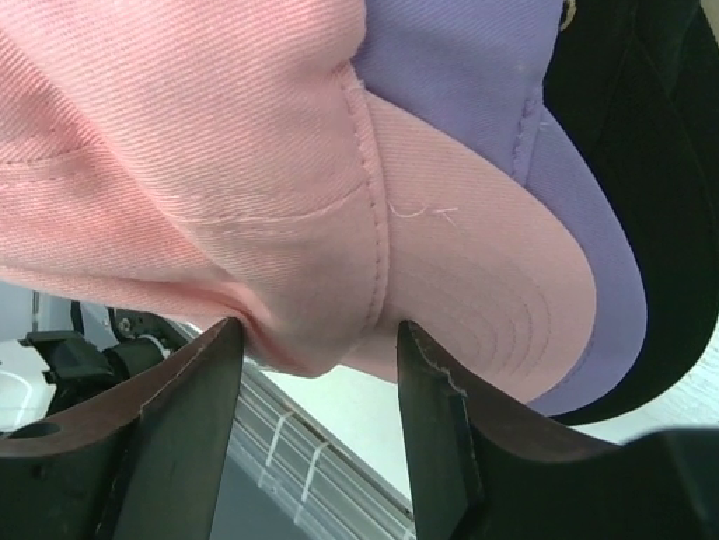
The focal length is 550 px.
For this image, determine the depth of point x=478, y=31.
About 4.0 inches from the camera.
What's the camera depth reading for the pink hat at x=104, y=97?
The depth is 3.5 inches.
depth from camera for point x=522, y=97
It's about 4.4 inches away.
distance from camera to point x=456, y=420?
That's 3.3 inches.
how far point x=360, y=376 from the pink hat at x=104, y=97
That's roughly 14.1 inches.
depth of point x=117, y=138
Maybe 3.7 inches.
Would you say point x=665, y=296 lies more than 10 inches from where the camera is?
no
Report the depth value at point x=360, y=376.
Its depth is about 16.8 inches.
